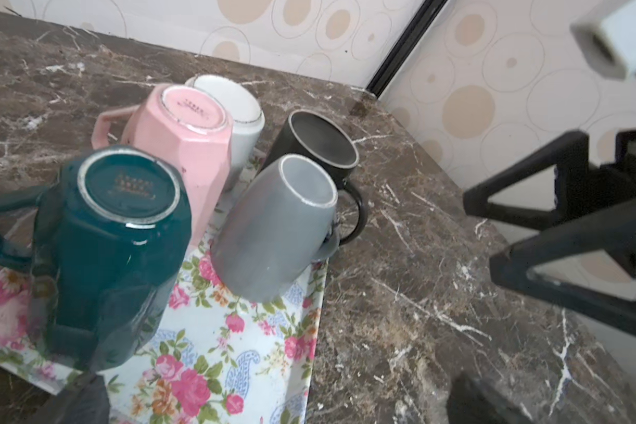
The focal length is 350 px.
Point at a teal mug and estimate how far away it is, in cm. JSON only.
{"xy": [102, 260], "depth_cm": 15.6}
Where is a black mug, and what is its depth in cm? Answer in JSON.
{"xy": [310, 136], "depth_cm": 33.0}
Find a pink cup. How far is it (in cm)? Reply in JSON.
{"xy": [178, 125], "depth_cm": 21.9}
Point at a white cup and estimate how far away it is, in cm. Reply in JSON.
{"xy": [241, 104], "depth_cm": 33.8}
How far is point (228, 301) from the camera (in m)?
0.29
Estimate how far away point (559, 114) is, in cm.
62.5
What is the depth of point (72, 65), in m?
0.39
